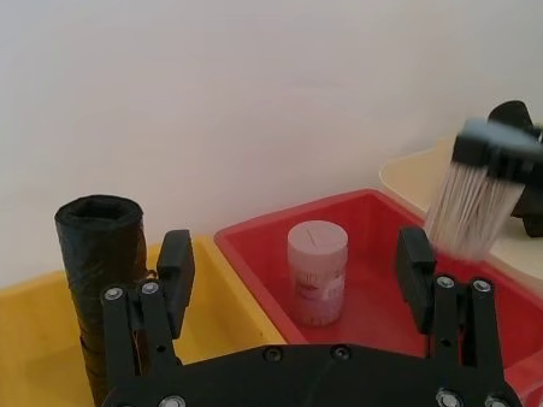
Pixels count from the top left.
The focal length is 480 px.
Out of the garbage bag at (x=98, y=275) and the point at (x=353, y=332), the one further from the camera is the point at (x=353, y=332).
The image puts the point at (x=384, y=285) at a depth of 47.8 cm.
The camera is separated from the point at (x=108, y=148) by 43.9 cm.
The point at (x=243, y=89) lies at roughly 47.9 cm from the camera.
